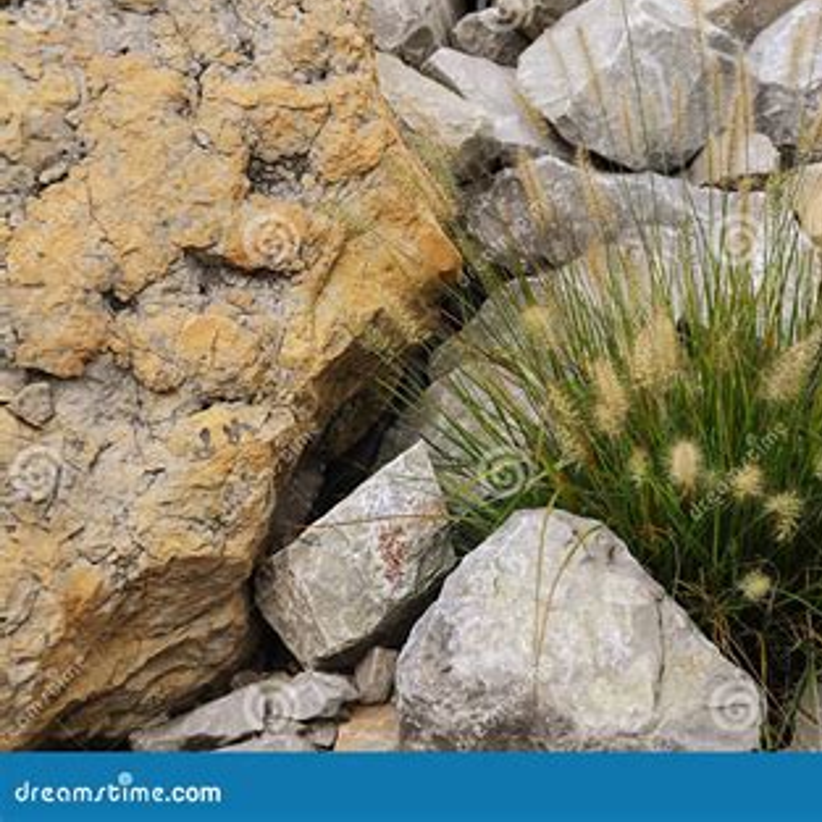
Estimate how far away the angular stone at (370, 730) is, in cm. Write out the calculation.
Edge pixels: (338, 729), (399, 728)
Real size ~ 15.7 cm
Apparent size = sqrt((399 - 338)**2 + (729 - 728)**2) = 61 px
Focal length ~ 1720 px
Distance from the camera = focal length * real size / apparent size = 1720 * 15.7 / 61 = 442.7 cm
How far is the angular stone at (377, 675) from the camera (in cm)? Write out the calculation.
Edge pixels: (375, 646), (375, 705)
Real size ~ 15.5 cm
Apparent size = 705 - 646 = 59 px
Distance from the camera = focal length * real size / apparent size = 1720 * 15.5 / 59 = 451.9 cm
